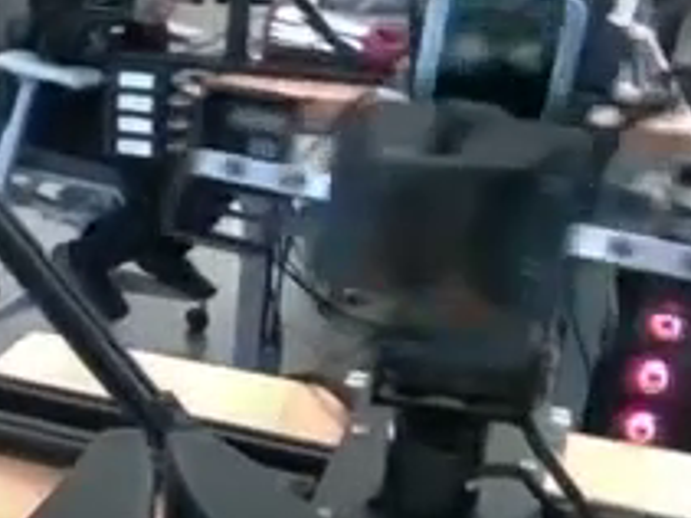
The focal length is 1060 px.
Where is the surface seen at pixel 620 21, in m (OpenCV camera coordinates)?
(0.089, -0.080, 0.397)

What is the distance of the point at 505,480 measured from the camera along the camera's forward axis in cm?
66.8

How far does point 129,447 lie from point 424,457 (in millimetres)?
546

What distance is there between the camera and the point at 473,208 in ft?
0.999

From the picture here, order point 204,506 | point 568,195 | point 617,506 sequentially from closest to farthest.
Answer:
1. point 204,506
2. point 568,195
3. point 617,506

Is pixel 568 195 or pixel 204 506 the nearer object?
pixel 204 506

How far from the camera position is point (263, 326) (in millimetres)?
2036

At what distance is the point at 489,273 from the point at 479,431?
0.335 m

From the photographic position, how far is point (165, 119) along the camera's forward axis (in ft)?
6.701

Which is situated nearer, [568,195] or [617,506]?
[568,195]

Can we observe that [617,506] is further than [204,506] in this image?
Yes

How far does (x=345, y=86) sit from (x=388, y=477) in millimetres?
1336

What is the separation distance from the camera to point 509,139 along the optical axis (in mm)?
325

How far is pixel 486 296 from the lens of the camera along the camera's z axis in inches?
12.53

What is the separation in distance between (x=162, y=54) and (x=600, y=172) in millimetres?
1779

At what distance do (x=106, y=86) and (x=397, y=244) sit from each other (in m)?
1.820

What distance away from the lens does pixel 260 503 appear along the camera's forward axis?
8.7 centimetres

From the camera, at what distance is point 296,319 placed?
2.110 metres

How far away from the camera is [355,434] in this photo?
28.31 inches

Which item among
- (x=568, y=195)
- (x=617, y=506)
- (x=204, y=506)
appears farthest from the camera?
(x=617, y=506)

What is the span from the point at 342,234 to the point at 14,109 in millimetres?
2094

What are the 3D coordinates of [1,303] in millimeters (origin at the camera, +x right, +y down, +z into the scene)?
(-929, 119, 2795)

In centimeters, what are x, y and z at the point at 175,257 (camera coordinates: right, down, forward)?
(-42.3, -0.5, 265.0)
